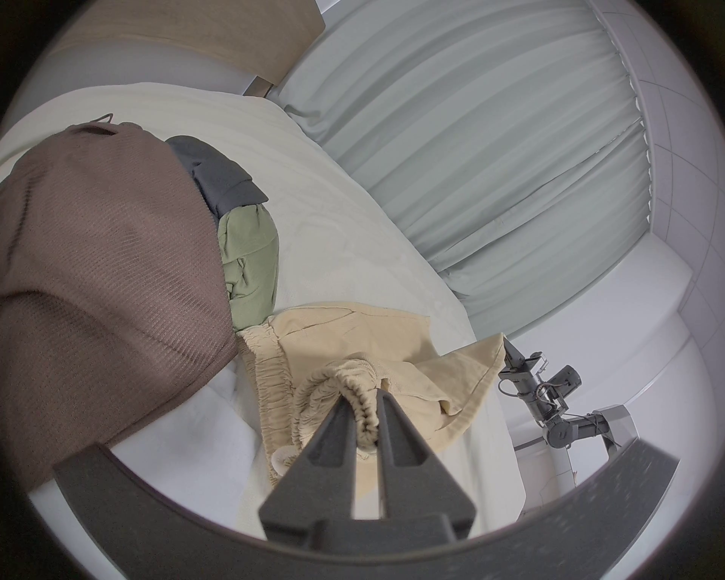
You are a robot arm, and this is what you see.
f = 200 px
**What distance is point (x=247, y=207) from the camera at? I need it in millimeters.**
~178 mm

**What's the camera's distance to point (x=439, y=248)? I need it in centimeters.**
~126.9 cm

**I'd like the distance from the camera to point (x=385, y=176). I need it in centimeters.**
~99.1 cm

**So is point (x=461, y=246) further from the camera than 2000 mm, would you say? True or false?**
false

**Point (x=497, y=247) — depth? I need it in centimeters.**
~118.5 cm

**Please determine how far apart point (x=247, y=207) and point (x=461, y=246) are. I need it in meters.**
~1.303 m

